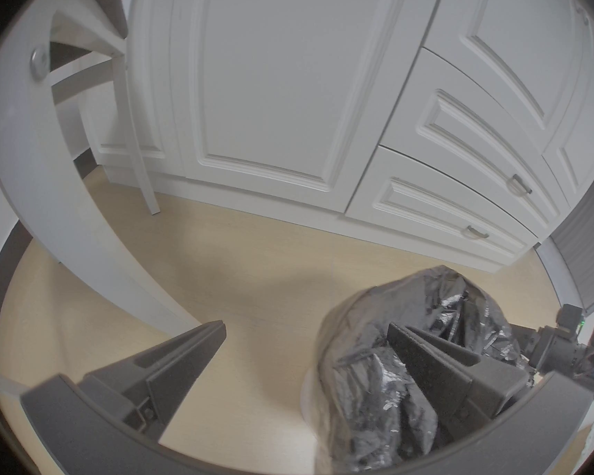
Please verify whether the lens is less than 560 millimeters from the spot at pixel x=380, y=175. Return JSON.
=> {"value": true}
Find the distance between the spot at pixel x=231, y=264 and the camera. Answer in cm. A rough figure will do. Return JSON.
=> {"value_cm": 38}
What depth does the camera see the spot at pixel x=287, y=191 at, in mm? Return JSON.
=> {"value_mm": 389}
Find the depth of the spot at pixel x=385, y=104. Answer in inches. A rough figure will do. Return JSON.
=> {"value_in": 9}
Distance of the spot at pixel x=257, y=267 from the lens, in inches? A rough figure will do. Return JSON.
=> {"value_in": 15}
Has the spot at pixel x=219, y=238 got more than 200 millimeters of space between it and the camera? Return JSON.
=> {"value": true}
